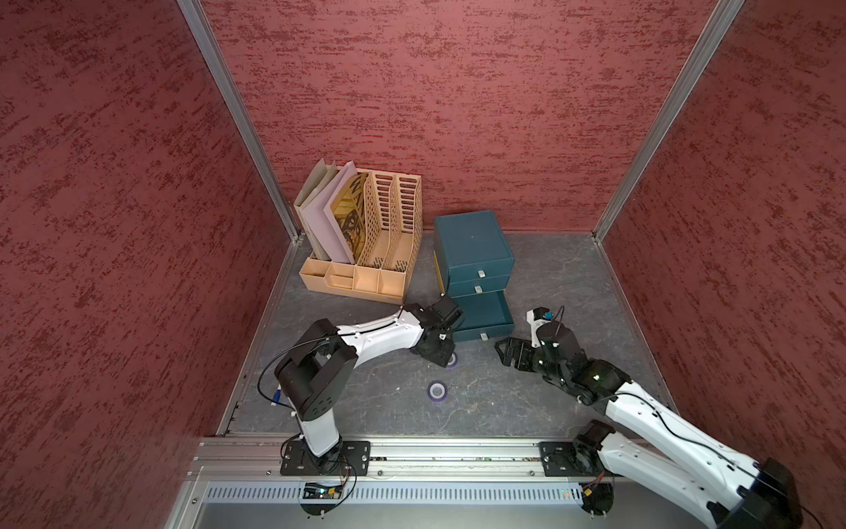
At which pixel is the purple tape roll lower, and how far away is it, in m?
(437, 391), 0.857 m
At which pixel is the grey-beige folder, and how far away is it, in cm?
(323, 173), 96.8 cm
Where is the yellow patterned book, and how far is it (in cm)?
(349, 209), 100.6 cm
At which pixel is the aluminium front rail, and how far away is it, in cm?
(402, 472), 74.8 cm
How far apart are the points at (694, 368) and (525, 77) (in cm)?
86.8
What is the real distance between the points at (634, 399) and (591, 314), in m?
0.526
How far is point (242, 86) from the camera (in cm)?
85.8
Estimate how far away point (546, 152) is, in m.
1.009
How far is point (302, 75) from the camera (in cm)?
83.5
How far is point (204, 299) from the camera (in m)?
0.785
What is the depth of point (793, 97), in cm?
60.1
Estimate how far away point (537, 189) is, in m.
1.122
